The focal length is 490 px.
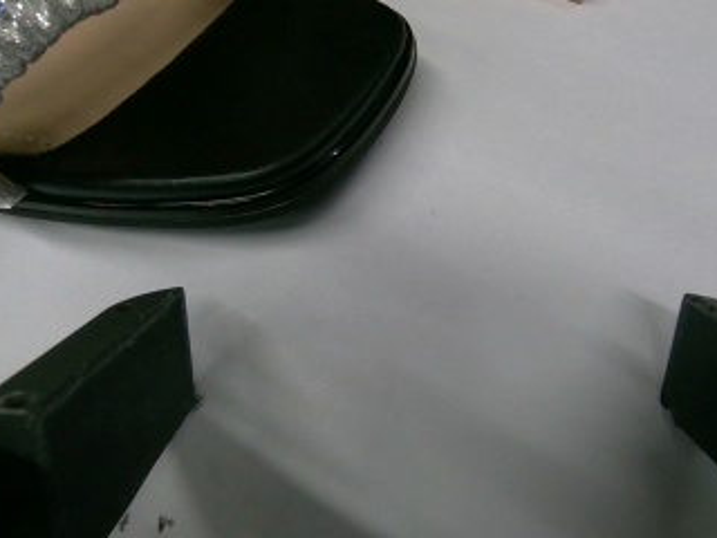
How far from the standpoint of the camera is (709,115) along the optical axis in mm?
126

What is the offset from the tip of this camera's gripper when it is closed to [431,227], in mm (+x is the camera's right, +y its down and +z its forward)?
(4, -18, 2)

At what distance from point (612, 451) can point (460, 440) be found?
2.9 cm

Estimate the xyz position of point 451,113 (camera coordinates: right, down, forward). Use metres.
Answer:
(0.025, -0.042, 0.129)

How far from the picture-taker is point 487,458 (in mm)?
91

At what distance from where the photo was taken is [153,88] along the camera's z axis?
0.115 meters

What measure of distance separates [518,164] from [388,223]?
3.7cm

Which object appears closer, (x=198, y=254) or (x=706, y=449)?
(x=706, y=449)

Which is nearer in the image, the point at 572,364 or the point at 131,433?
the point at 131,433

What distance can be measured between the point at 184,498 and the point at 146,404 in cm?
3.0

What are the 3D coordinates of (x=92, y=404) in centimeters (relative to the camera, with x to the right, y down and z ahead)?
(-3.2, 1.6, 5.9)

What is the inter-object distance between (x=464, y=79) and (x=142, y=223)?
0.092 metres

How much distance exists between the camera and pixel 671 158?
120mm

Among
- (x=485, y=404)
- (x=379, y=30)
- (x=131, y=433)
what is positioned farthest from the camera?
(x=379, y=30)

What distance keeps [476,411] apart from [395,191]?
55mm

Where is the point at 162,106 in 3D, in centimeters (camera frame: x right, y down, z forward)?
(-4.4, -3.7, 11.2)

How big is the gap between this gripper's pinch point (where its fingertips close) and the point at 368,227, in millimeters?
21

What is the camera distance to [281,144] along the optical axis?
10.4cm

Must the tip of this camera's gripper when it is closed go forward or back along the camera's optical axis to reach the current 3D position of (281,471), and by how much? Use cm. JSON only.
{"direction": "back", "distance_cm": 2.0}

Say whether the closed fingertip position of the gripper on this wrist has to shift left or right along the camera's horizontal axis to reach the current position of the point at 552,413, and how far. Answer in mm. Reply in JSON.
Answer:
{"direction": "right", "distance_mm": 25}

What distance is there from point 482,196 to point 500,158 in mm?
13

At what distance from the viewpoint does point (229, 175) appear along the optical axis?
0.329 feet

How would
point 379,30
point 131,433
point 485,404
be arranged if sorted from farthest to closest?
point 379,30
point 485,404
point 131,433

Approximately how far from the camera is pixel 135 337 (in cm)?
6.8

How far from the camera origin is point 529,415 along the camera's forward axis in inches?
3.71

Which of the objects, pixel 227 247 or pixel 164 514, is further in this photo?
pixel 227 247

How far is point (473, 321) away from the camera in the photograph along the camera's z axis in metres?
0.103
